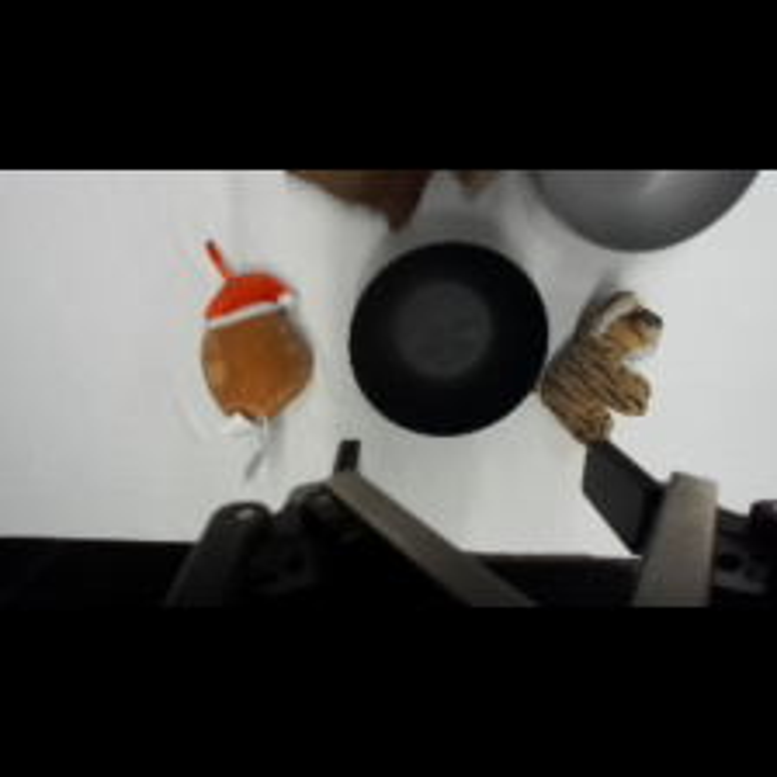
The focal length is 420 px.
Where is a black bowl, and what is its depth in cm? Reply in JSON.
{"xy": [449, 338], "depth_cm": 42.6}
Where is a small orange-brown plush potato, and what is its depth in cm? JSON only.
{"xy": [254, 362], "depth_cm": 36.3}
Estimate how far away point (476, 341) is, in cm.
42.6
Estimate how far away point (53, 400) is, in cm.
46.5
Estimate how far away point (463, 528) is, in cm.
50.7
